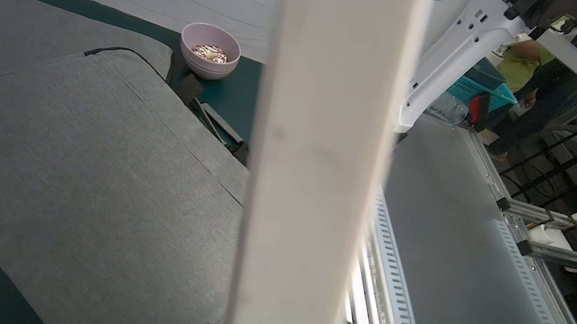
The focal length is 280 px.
Prompt: will need to grip the pink bowl @ <200, 34>, how wide is it
In cm, please. Answer in JSON.
Response: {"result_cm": 12.2}

